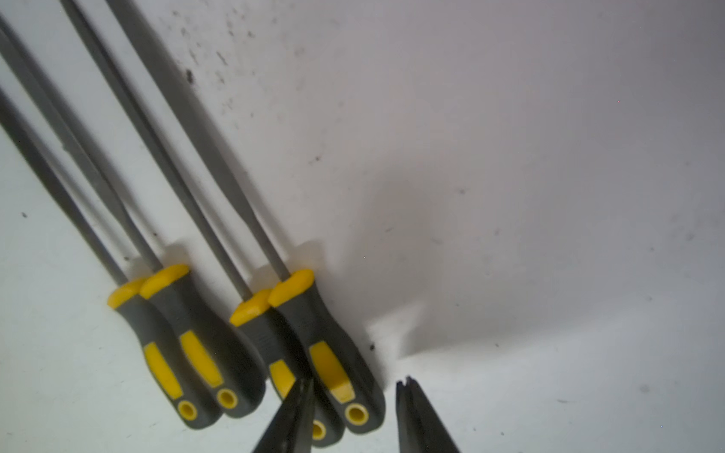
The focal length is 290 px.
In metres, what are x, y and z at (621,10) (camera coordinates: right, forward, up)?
(0.064, 0.076, 0.050)

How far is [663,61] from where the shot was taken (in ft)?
0.256

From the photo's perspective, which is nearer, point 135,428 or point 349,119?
point 349,119

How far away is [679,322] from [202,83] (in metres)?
0.165

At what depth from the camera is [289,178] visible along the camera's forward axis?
0.094 metres

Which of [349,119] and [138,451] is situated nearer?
[349,119]

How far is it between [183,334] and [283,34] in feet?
0.320

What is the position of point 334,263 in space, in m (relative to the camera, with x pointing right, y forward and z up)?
(-0.010, 0.101, -0.012)

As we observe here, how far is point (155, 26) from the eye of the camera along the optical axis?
8.7 cm

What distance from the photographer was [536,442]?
4.41 inches

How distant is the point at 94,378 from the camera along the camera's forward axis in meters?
0.128

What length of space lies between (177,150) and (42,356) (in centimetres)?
12.6

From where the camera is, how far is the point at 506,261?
0.095m

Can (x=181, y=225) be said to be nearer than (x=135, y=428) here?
Yes

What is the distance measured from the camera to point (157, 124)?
0.094 m

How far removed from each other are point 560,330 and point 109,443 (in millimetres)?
212

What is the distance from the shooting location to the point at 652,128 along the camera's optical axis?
0.082m

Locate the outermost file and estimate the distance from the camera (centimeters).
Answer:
(327, 349), 9.4 centimeters
